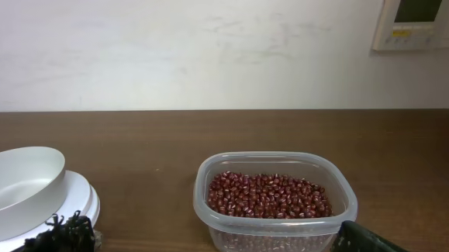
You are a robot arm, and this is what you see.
Operator: How far is it, along the gripper's heading, from the fingertips to the white bowl at (x=18, y=189)?
A: 0.105 meters
B: 0.060 meters
C: 0.328 meters
D: 0.186 meters
Robot: D
Operator: sideways offset the white bowl at (x=18, y=189) vs gripper
A: left 0.251 meters
B: right 0.251 meters
Robot: A
